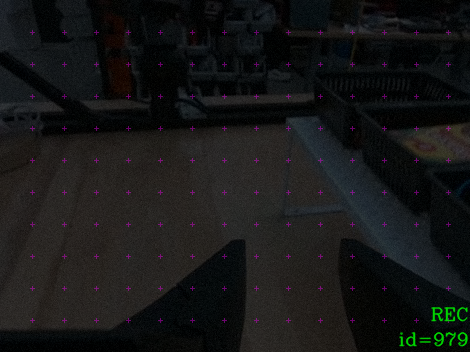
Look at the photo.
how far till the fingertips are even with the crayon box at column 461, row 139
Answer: 210 millimetres.
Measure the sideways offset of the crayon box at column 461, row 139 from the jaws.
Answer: Right by 162 millimetres.
